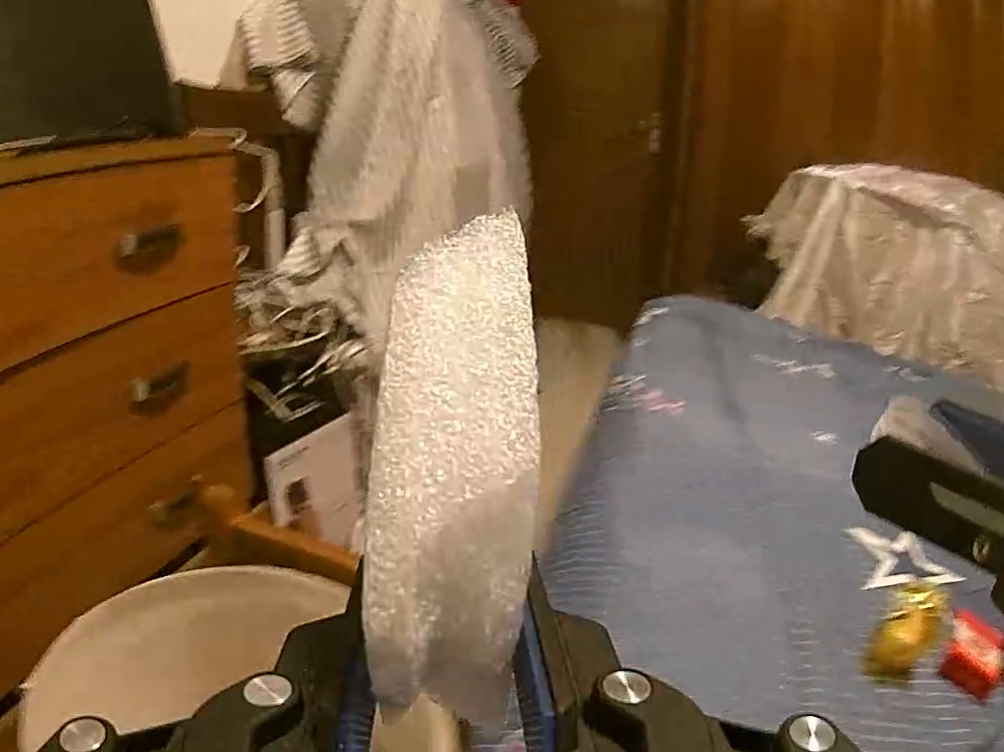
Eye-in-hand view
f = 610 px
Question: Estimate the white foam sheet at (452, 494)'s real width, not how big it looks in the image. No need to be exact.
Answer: Looks like 1 in.

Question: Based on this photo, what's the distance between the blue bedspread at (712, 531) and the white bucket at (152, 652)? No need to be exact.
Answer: I'd say 18 in.

